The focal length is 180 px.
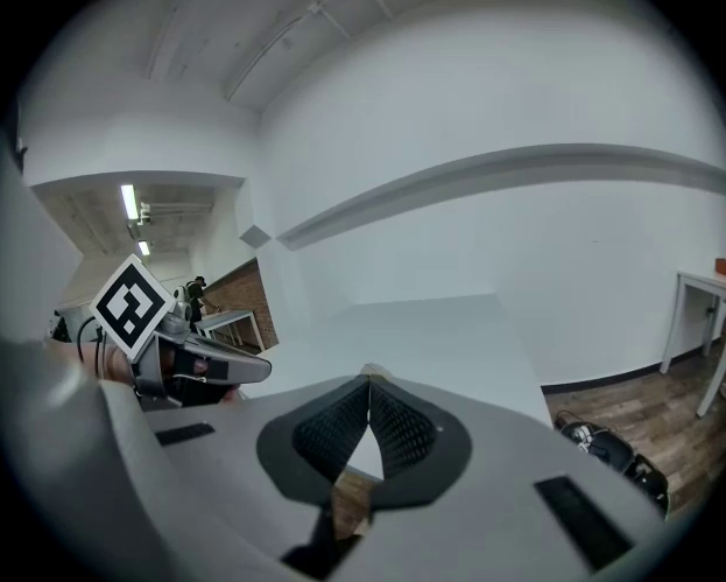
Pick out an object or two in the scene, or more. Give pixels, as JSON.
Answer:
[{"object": "case", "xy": [371, 372]}]

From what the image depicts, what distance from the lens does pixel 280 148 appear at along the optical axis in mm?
1434

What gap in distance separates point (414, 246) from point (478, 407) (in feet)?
3.507

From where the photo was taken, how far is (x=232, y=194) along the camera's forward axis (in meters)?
2.273

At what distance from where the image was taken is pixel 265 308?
8.581 ft

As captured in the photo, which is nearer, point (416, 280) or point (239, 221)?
point (416, 280)

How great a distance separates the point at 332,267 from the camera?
5.246 feet

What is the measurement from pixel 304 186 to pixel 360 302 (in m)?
1.136

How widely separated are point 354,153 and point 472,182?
81.6cm

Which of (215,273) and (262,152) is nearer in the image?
(262,152)

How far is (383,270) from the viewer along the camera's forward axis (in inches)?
52.42

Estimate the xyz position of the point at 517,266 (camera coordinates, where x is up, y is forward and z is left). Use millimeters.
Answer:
(147, 841, -925)

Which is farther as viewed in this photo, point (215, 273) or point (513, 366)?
point (215, 273)

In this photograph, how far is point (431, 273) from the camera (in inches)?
45.03

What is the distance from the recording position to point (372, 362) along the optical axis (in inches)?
22.28

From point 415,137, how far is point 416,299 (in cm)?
107.2

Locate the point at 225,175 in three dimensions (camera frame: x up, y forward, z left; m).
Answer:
(1.177, 1.345, 1.410)

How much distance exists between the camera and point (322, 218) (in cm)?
147.9
